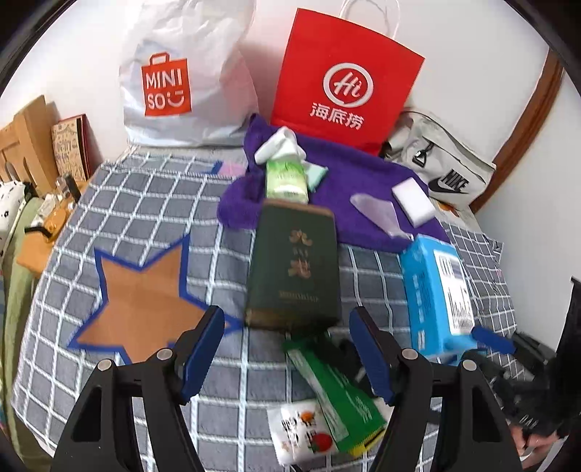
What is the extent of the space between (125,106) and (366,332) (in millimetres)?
434

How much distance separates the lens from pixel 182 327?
18.9 centimetres

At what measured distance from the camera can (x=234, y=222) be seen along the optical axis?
256mm

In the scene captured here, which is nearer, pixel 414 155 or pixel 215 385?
pixel 215 385

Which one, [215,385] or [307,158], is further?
[307,158]

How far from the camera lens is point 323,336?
216 mm

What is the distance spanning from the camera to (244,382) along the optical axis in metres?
0.18

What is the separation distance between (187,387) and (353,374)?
171mm

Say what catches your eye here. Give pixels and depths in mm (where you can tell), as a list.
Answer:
- green tissue pack [287, 180]: 282 mm
- white sponge [414, 202]: 338 mm
- bed [145, 203]: 254 mm
- purple towel [363, 189]: 368 mm
- small mesh pouch [378, 214]

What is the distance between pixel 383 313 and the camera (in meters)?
0.25

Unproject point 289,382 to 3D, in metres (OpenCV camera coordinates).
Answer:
(0.003, 0.123, 0.184)

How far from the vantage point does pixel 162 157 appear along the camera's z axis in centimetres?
30.0

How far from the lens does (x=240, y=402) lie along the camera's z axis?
0.16 metres

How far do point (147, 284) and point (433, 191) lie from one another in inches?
22.09

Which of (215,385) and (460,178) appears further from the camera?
(460,178)

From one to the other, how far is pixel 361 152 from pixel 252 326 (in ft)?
1.20

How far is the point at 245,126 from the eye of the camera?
32.9 centimetres

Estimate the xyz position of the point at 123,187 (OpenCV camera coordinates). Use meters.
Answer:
(-0.238, -0.094, 0.251)
